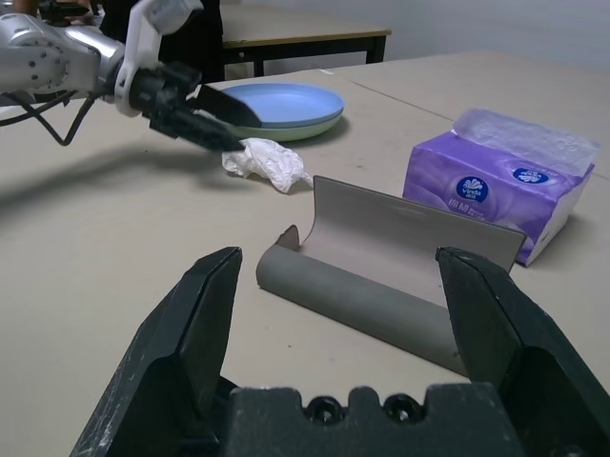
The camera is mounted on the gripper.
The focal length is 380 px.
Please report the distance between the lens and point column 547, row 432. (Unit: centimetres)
7.3 cm
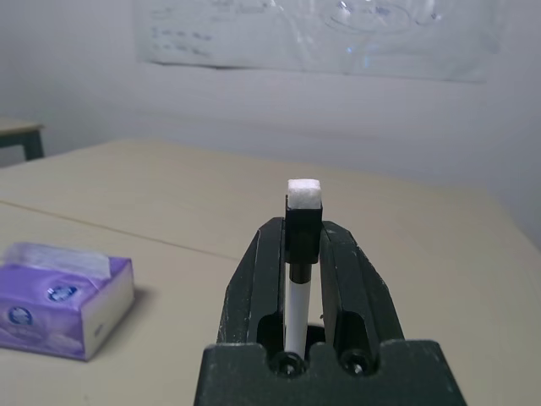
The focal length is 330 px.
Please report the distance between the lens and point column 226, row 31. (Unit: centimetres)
136.2 cm
